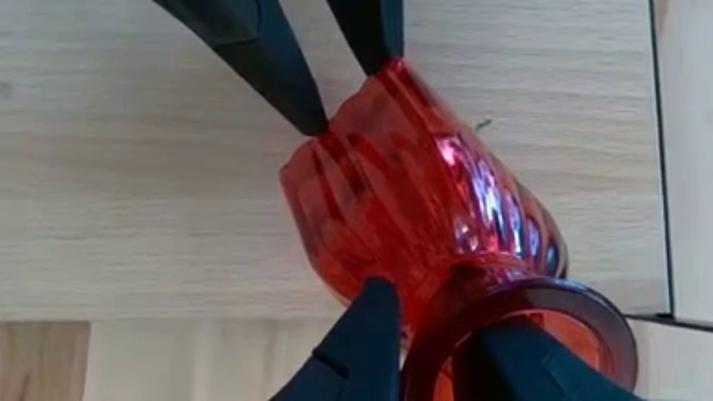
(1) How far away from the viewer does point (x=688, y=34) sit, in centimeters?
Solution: 26.5 cm
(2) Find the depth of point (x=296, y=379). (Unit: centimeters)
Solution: 6.8 cm
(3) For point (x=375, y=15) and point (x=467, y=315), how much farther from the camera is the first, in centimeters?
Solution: 8.9 cm
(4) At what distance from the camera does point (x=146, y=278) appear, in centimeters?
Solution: 20.4 cm
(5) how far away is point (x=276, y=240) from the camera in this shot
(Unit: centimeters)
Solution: 20.7 cm
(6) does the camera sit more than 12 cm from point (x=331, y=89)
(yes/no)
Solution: Yes
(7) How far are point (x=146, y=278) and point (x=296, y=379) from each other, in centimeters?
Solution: 15.1 cm
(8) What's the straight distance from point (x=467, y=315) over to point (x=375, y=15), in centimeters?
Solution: 11.5 cm
